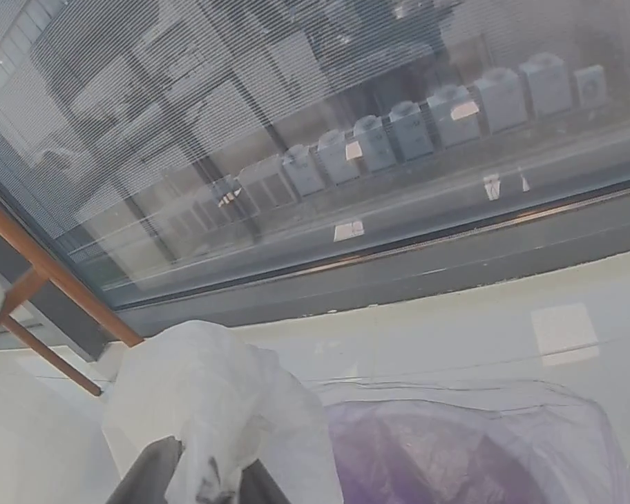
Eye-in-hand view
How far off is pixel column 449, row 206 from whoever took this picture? 61.5 centimetres
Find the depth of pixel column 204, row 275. 81.1 centimetres
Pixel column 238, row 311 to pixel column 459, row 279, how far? 42.9 centimetres
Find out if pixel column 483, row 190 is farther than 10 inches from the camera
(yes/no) Yes
